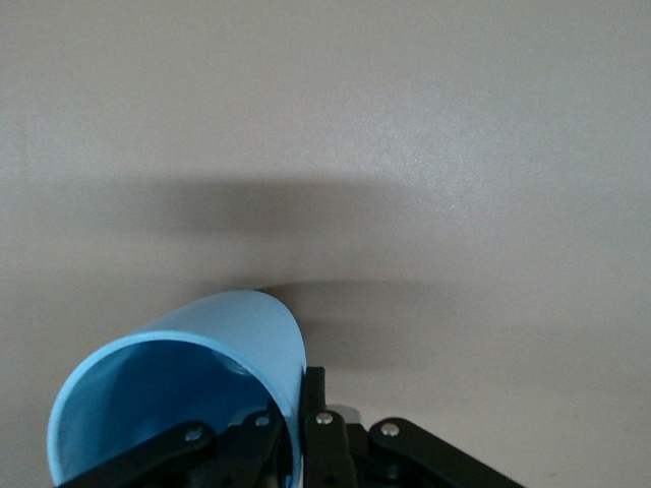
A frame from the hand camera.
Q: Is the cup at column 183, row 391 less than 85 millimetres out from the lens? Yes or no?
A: no
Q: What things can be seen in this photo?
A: A light blue cup, a black gripper with metal screws, and a plain greyish surface are in view.
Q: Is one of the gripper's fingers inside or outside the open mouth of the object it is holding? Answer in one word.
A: Inside
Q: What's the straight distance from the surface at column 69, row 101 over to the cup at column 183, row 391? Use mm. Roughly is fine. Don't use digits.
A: one hundred sixty-five millimetres
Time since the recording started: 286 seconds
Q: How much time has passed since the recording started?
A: 286 seconds
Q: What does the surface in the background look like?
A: It is a plain greyish-beige surface with a faint sheen and some soft, blurry shadows.
